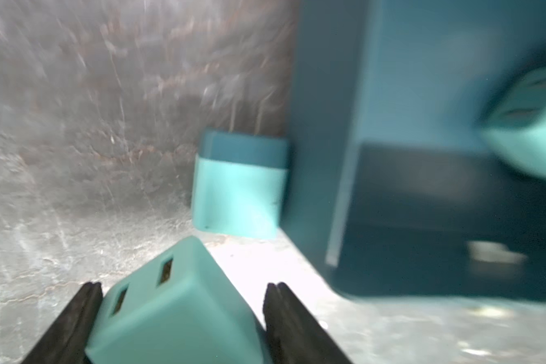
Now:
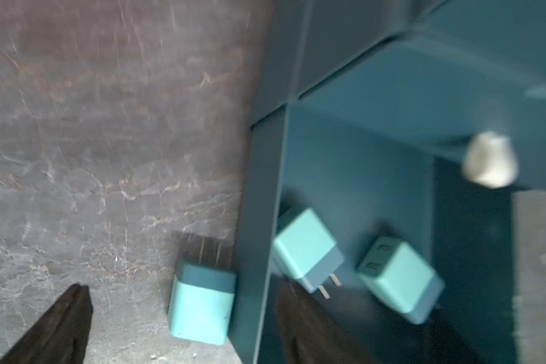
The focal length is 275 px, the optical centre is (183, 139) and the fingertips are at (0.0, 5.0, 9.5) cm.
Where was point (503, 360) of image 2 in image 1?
out of view
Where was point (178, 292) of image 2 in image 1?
[203, 174]
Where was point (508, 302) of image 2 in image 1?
out of view
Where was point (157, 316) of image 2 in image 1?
[178, 208]
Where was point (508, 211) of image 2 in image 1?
out of view
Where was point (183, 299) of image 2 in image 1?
[210, 183]
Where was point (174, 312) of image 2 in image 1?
[199, 201]
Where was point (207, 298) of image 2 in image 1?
[246, 179]
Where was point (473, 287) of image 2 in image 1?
out of view
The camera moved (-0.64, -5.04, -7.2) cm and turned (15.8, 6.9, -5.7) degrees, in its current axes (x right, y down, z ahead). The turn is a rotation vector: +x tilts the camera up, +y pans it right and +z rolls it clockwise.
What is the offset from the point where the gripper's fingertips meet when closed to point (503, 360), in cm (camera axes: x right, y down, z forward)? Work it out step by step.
In image 1: out of view, so can't triangulate
Estimated depth: about 18.8 cm
Right of the camera: about 22.0 cm
Down from the camera: about 14.2 cm
From the fingertips = (right, down, depth) - fingertips = (22.0, 14.2, 18.8) - (0.0, 5.0, 9.5) = (22.0, 9.2, 9.3) cm
Between the fingers? no
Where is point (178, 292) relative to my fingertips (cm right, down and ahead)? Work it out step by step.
In image 1: (203, 174)
Lens distortion: small, but non-square pixels can throw off triangulation
Estimated depth: about 18.9 cm
Right of the camera: about -0.3 cm
Down from the camera: about 9.8 cm
From the fingertips = (right, down, depth) - fingertips = (-0.3, 9.8, 18.9) - (0.0, 5.0, 9.5) = (-0.3, 4.8, 9.4) cm
Between the fingers? no
